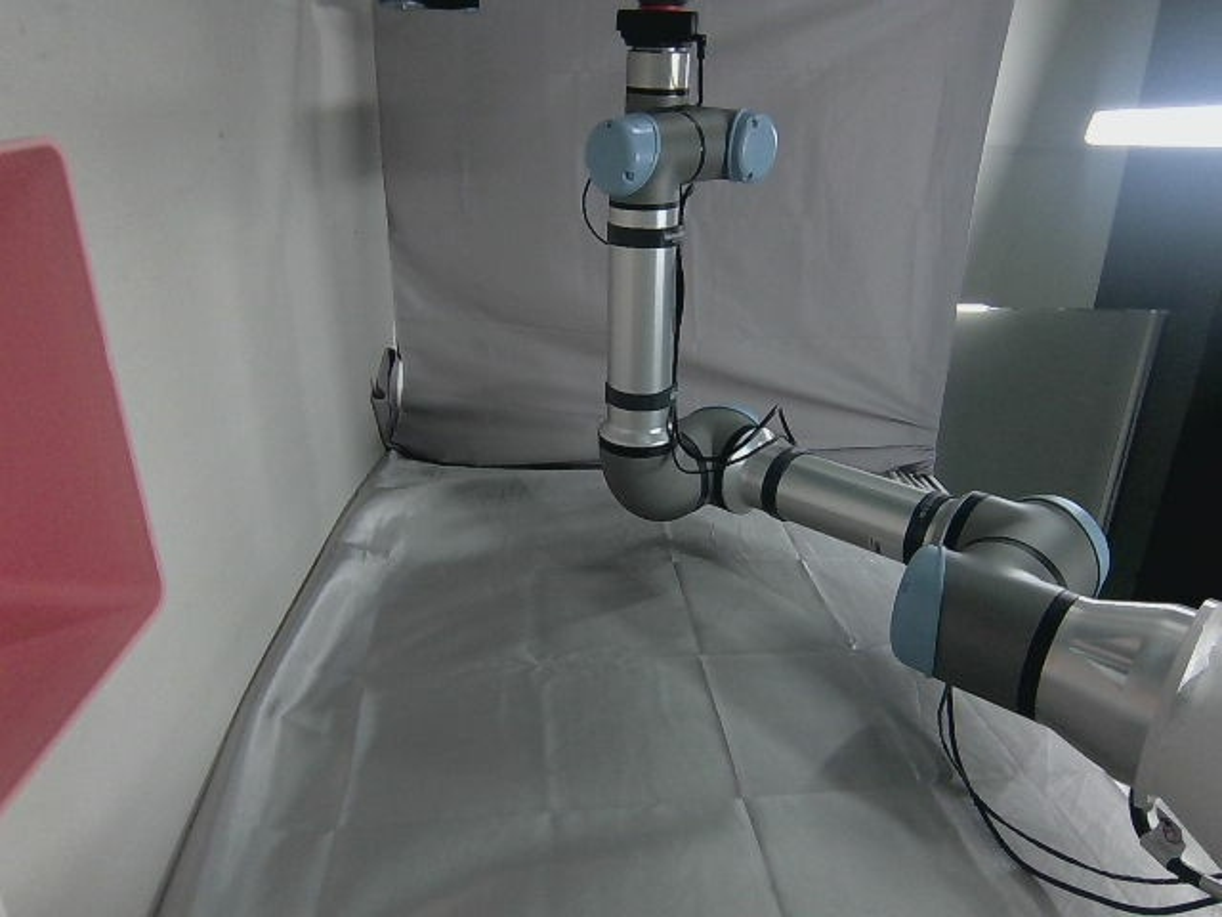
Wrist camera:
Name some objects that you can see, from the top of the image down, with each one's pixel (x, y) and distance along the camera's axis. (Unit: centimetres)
1. gray panel: [825, 289], 143.3 cm
2. red plastic object: [79, 574], 45.3 cm
3. gray panel: [503, 694], 91.7 cm

